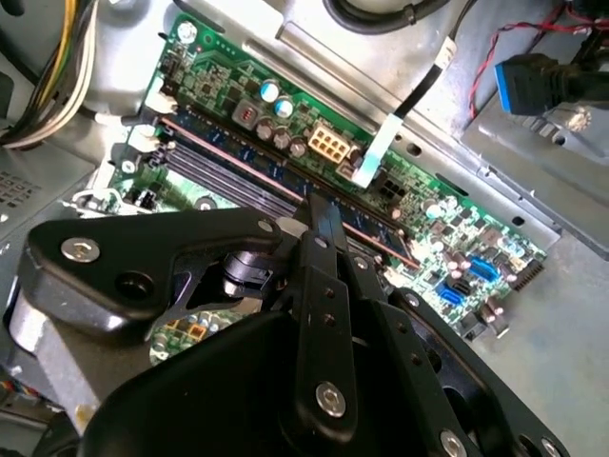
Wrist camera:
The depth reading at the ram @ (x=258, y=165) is 16.7 centimetres.
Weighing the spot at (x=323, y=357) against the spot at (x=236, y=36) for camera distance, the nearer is the spot at (x=323, y=357).
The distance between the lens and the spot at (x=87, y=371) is 6.1 centimetres.
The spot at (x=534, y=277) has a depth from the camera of 23.3 centimetres.
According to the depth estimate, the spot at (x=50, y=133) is 17.5 centimetres from the camera.
